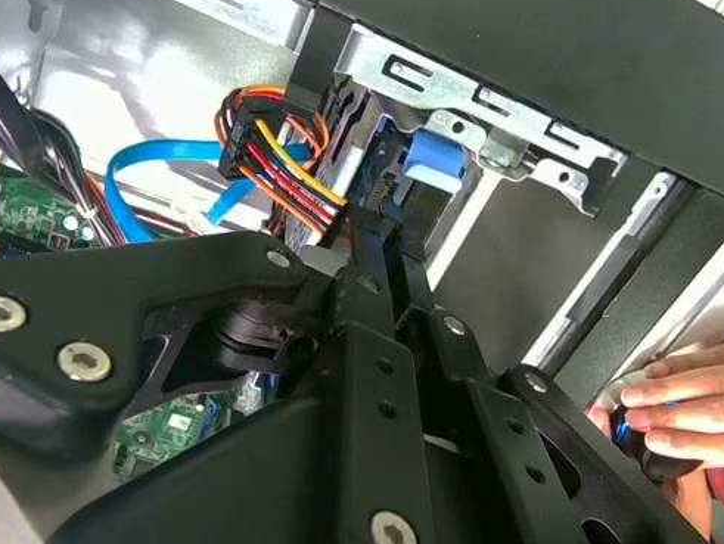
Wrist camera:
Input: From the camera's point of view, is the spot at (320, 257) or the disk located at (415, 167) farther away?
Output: The disk located at (415, 167)
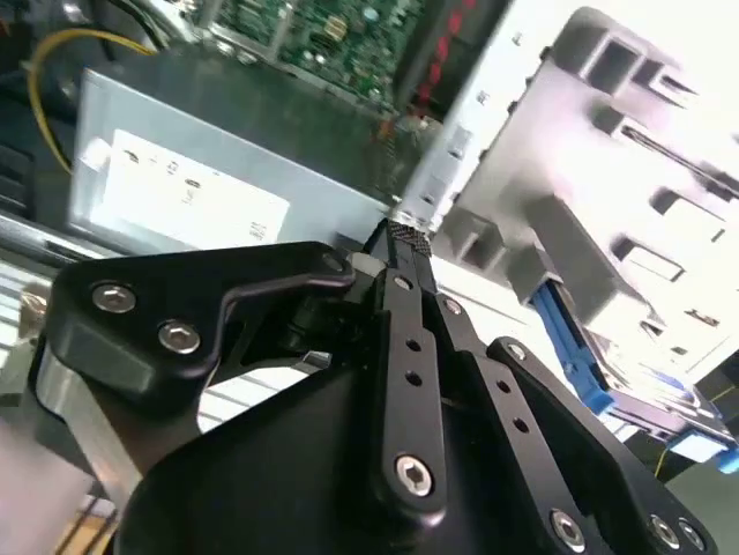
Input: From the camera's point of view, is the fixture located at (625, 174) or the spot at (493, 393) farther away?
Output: The fixture located at (625, 174)
